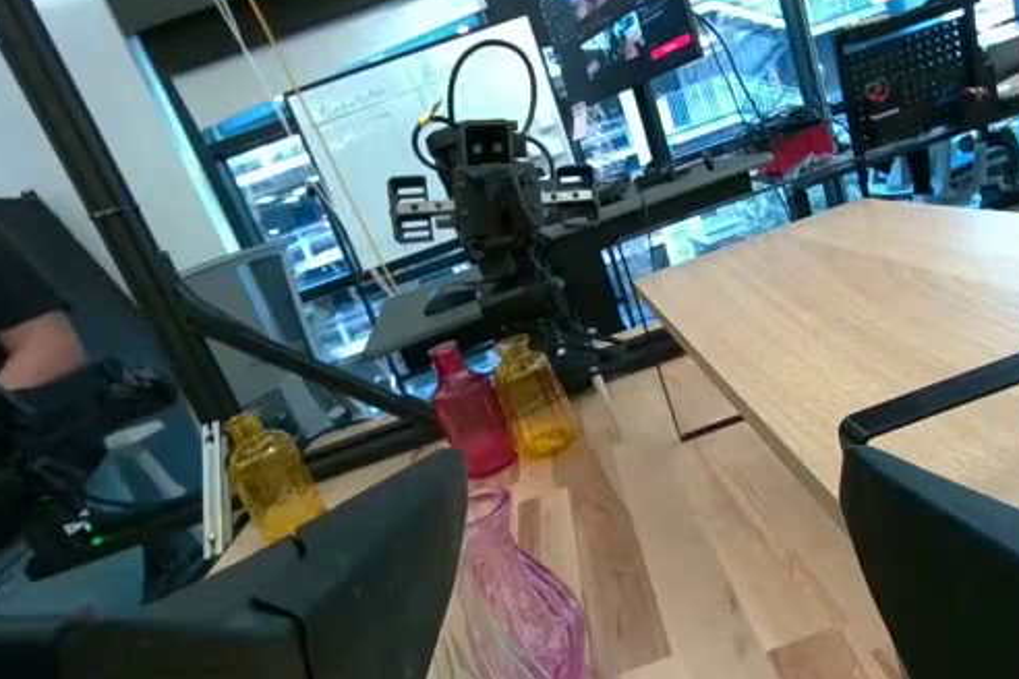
If the yellow vase seen at (535,402) is ranked as more distant from the camera than the purple vase seen at (531,603), is that ranking wrong or correct?
Correct.

Compared with the purple vase seen at (531,603), does the red vase seen at (471,419) have more room between it and the photo's bottom edge?
Yes.

In a depth map where nearer surfaces are rendered brighter, which of the purple vase seen at (531,603) or the red vase seen at (471,419) would appear brighter?
The purple vase.

